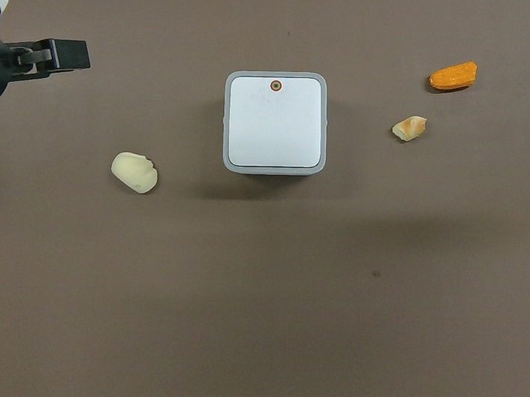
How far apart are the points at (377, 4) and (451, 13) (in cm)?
13.3
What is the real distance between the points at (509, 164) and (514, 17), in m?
0.26
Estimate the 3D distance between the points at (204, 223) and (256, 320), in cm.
18.0
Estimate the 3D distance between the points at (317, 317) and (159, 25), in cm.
56.5
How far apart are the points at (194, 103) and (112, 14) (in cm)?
21.5
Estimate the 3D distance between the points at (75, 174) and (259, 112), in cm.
34.3
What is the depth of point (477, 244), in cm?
85.7
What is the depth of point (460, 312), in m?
0.85
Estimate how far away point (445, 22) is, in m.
0.91
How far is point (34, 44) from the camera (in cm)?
48.8
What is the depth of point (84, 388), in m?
0.82
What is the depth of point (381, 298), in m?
0.85
